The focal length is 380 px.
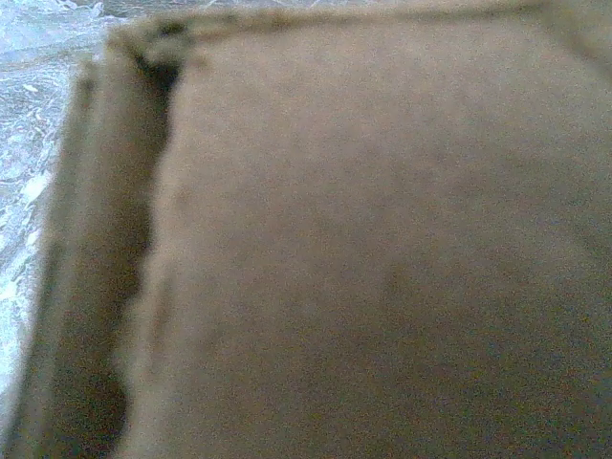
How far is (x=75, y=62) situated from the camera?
0.254 m

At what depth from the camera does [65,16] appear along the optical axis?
27.2 centimetres

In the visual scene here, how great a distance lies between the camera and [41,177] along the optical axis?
0.226 m

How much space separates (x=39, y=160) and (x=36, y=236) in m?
0.052

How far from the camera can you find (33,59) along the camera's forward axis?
0.862 feet

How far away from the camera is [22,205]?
0.728ft

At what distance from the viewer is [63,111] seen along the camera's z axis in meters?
0.241

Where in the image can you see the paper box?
(363, 249)

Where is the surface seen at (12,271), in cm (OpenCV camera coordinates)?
(-16.7, 2.3, 20.8)

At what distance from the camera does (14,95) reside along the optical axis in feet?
0.835

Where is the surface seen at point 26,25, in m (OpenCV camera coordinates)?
(-0.212, -0.152, 0.277)

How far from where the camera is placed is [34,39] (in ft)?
0.884
